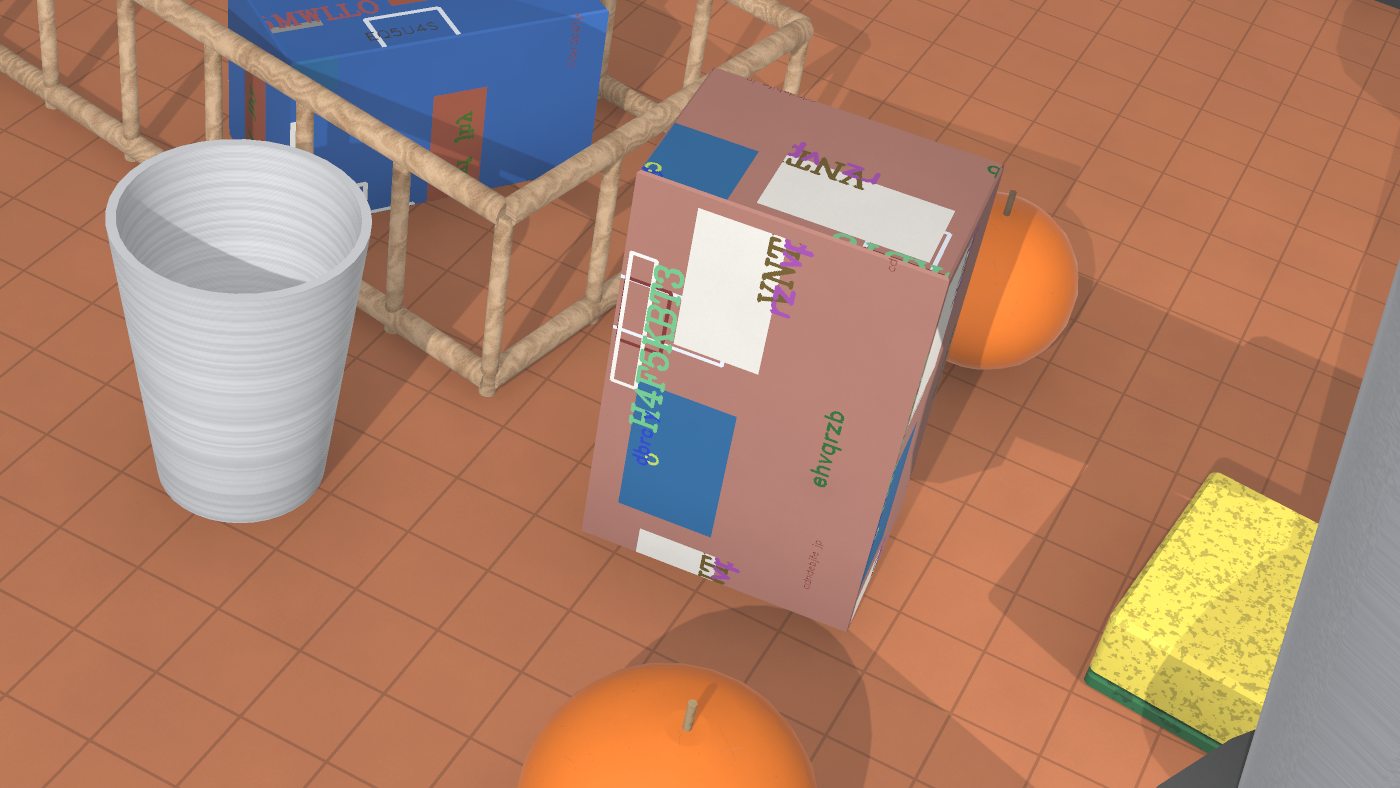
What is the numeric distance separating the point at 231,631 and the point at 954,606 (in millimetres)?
236

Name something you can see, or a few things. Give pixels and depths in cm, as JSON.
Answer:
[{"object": "cup", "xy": [239, 353], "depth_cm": 60.6}, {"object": "box", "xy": [780, 341], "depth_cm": 60.5}]

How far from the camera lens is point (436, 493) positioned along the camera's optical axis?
690 mm

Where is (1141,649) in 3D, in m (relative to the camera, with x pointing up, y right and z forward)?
(-0.081, 0.139, 0.647)

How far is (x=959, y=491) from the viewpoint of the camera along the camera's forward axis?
72.8 cm

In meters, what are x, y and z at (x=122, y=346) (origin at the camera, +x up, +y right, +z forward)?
(0.017, -0.203, 0.720)

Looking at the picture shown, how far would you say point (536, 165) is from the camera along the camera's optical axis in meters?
0.821

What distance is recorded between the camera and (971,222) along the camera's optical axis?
59.1 cm

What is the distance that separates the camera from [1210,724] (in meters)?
0.647

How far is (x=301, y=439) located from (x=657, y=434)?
0.113 m

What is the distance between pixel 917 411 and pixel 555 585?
13.3 cm

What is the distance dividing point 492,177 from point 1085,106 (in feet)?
0.932

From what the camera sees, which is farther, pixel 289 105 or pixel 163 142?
pixel 163 142

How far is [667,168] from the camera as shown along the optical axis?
1.932 feet

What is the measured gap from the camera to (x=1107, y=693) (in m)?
0.665

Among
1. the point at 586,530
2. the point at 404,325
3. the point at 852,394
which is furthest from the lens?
the point at 404,325

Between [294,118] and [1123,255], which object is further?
[1123,255]

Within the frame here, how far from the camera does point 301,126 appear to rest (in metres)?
0.718
